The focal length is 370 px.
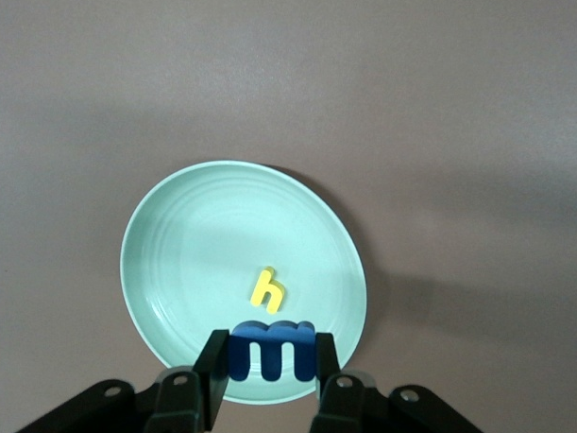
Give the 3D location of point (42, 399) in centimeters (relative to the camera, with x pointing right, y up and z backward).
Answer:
(-26.9, -19.9, -39.6)

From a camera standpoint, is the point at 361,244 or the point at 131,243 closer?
the point at 361,244

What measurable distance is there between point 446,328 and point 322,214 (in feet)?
0.431

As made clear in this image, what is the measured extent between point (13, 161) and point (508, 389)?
46.2cm

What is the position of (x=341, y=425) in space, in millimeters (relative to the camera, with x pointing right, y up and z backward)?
(13, -52, -88)

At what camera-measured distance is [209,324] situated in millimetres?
321

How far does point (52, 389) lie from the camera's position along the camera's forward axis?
0.390 meters

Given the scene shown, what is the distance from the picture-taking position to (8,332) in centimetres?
38.5

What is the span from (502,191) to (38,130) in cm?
37.7

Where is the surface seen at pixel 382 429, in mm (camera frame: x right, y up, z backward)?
(27, -61, -103)

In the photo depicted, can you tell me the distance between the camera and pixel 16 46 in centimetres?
30.9

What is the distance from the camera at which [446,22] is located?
23.4cm

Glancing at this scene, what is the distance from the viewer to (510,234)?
0.825 feet

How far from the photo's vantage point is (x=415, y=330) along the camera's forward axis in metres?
0.282

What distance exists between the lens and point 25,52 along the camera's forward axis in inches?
12.14

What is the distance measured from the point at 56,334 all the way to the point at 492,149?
0.427 m

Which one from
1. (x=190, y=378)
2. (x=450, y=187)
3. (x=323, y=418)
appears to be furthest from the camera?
(x=450, y=187)

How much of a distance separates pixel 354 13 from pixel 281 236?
0.165 m

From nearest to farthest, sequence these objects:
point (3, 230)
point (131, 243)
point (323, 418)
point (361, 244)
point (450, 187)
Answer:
point (323, 418) < point (450, 187) < point (361, 244) < point (131, 243) < point (3, 230)

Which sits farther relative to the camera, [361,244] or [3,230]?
[3,230]

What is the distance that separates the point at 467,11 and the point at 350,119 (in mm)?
97

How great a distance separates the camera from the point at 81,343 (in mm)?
365

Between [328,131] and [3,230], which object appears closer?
[328,131]
